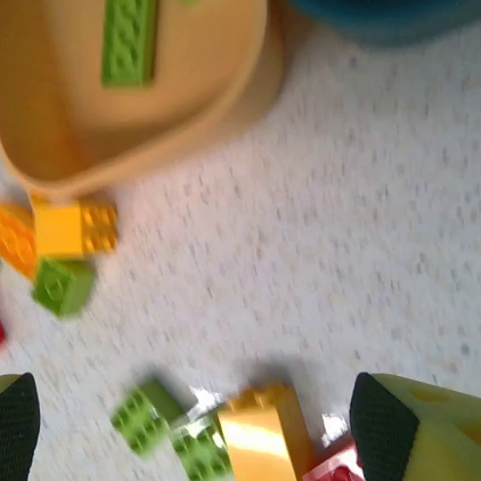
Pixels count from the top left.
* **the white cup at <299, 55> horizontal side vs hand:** Not in view
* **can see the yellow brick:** True
